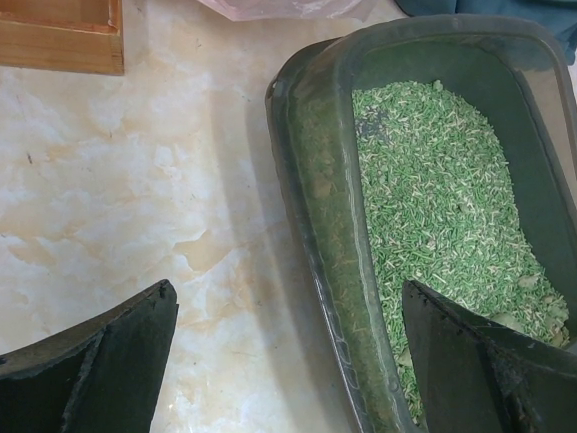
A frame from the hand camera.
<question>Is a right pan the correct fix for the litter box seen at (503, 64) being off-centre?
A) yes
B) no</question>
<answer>A) yes</answer>
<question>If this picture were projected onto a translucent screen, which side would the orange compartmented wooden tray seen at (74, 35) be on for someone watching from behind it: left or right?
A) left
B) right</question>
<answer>B) right</answer>
